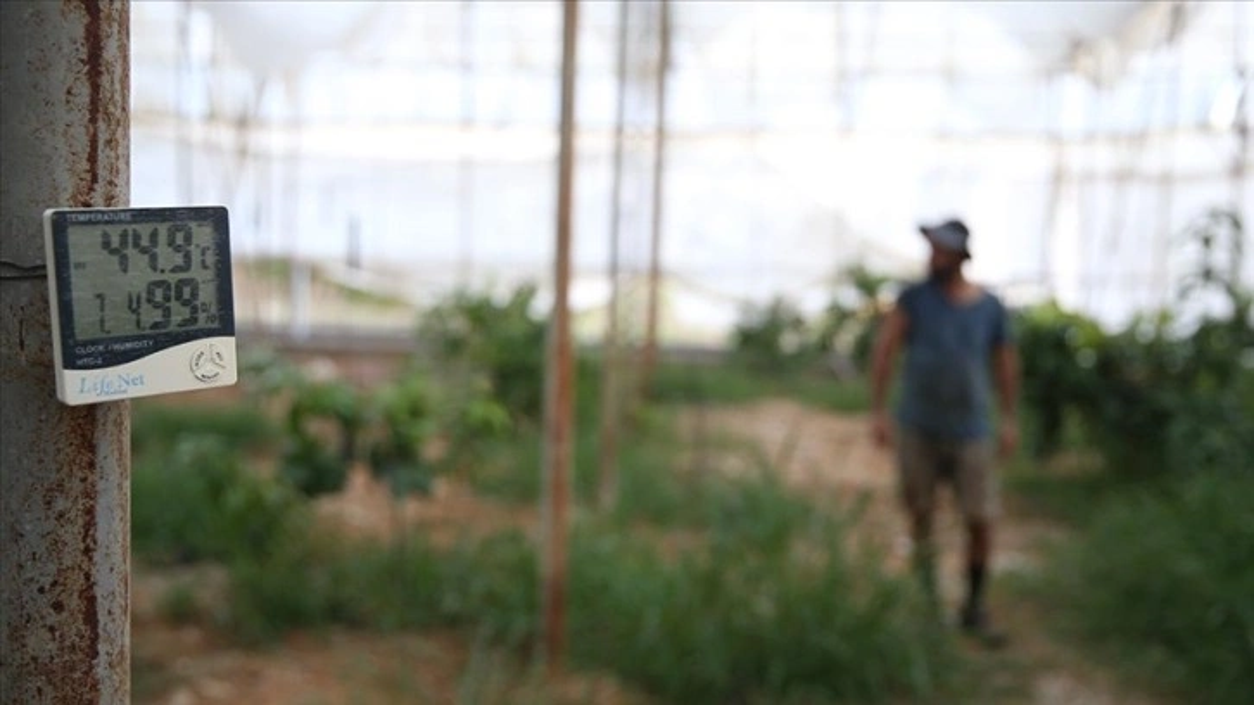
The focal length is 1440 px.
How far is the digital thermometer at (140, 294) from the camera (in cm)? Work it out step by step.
Endpoints: (140, 207), (140, 397)
Physical span: about 18.3 cm
Span in pixels = 397 - 207 = 190 px
Depth = focal length * physical span / span in pixels = 1440 * 18.3 / 190 = 138.7 cm
